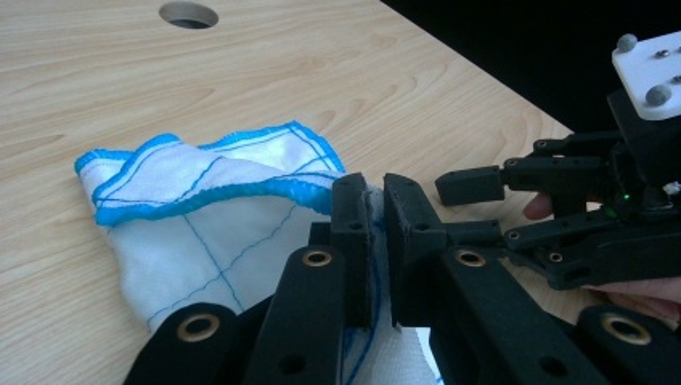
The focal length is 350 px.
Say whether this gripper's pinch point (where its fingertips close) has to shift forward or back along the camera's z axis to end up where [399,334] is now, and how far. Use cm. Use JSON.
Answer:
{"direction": "back", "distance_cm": 2.6}

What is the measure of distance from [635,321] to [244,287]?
0.433 ft

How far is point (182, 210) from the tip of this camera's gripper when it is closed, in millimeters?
95

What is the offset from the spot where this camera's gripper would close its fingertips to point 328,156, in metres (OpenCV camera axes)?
(-0.017, -0.031, 0.113)

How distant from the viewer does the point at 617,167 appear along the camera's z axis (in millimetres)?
172

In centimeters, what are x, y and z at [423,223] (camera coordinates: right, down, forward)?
(1.9, 0.7, 7.9)

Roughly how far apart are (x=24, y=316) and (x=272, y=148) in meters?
0.14

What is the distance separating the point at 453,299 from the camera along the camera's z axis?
0.07m

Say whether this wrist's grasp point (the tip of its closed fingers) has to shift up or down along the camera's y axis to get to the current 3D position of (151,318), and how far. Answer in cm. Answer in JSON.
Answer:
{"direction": "down", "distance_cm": 4.3}

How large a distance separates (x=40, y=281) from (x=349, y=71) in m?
0.27

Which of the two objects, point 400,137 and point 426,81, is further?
point 426,81

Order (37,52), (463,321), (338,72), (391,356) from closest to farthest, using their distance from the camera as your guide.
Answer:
1. (463,321)
2. (391,356)
3. (37,52)
4. (338,72)

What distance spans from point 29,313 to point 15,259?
2.8cm

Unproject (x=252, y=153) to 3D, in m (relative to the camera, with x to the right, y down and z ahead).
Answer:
(-0.056, -0.025, 0.222)

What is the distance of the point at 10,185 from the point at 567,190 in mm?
298

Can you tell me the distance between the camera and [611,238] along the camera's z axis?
0.484 feet

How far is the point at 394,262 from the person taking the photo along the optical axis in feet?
0.29

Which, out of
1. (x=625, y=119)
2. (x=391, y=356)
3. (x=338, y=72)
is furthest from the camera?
(x=338, y=72)

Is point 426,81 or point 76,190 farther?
point 426,81

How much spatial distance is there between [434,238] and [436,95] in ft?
0.96

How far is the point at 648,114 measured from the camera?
12.7cm

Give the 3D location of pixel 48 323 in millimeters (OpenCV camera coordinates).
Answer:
(-119, 53, 141)

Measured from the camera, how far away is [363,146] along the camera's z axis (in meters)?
0.26

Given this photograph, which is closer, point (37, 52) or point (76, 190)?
point (76, 190)

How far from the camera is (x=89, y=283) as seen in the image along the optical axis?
154mm

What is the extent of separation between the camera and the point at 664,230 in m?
0.14

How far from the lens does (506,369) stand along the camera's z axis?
0.05 m
